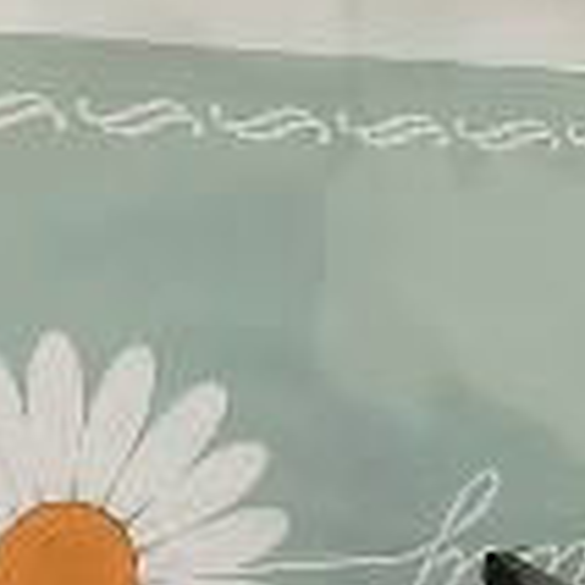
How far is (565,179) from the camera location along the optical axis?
0.380 metres

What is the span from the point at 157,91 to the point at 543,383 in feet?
0.444

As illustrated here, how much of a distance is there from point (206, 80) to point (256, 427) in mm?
90

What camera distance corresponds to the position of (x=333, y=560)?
35.0cm

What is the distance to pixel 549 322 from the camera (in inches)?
14.84

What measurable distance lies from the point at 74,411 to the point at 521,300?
130mm

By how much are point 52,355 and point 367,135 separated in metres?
0.103

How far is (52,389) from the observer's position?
0.323 m

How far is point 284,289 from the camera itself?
347mm

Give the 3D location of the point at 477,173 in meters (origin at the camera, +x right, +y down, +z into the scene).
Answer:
(0.051, -0.032, 0.370)

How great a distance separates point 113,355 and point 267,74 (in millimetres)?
84

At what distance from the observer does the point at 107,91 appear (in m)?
0.332

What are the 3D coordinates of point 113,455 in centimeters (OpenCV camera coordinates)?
(-4.5, 4.1, 32.8)

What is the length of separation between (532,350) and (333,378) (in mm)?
61

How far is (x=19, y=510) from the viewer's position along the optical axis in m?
0.319

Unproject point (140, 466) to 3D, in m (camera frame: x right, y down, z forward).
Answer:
(-0.038, 0.044, 0.331)

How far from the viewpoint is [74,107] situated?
328 millimetres

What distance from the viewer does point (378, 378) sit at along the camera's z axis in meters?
0.356
